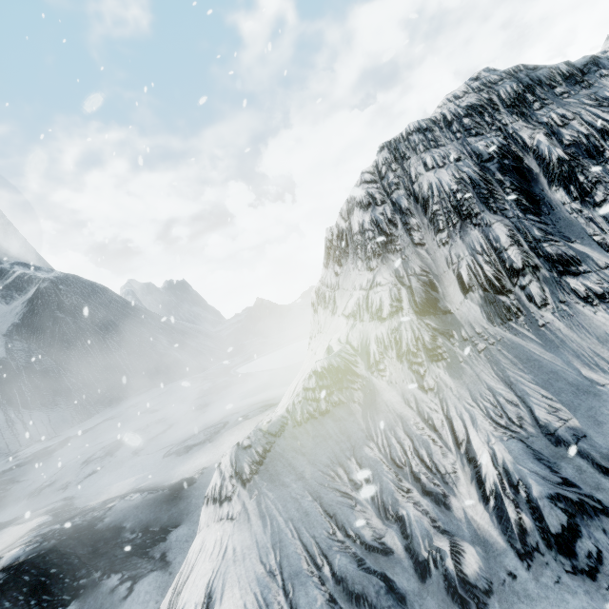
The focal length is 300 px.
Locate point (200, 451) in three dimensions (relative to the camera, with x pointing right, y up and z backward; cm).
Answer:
(-220, -310, -643)

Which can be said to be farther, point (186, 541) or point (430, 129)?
point (430, 129)

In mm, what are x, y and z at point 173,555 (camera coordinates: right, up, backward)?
(-1469, -2816, -3420)

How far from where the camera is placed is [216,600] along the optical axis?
6.82ft

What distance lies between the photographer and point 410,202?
515 centimetres

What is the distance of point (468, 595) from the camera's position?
6.18 ft

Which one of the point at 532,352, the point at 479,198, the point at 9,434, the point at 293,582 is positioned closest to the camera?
the point at 293,582

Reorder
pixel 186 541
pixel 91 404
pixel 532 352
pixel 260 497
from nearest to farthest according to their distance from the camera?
pixel 260 497 → pixel 532 352 → pixel 186 541 → pixel 91 404

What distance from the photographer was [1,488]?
8766 mm

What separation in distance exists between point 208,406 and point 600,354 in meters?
10.1

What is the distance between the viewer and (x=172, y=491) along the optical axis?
15.1 feet

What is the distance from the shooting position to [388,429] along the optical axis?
3.03 meters

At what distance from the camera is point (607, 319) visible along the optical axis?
3.24m

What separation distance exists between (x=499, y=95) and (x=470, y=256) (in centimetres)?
352

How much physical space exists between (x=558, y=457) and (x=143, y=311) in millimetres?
28121

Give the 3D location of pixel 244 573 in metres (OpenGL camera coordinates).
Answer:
(-0.43, -1.89, -2.14)

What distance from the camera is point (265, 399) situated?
8727mm

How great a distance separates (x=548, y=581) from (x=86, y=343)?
23573mm

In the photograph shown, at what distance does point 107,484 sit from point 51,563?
3544 millimetres

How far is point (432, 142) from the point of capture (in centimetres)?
546

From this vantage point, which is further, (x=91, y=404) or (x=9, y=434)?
(x=91, y=404)

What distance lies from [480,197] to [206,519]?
5244 millimetres

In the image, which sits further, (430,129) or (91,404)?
(91,404)
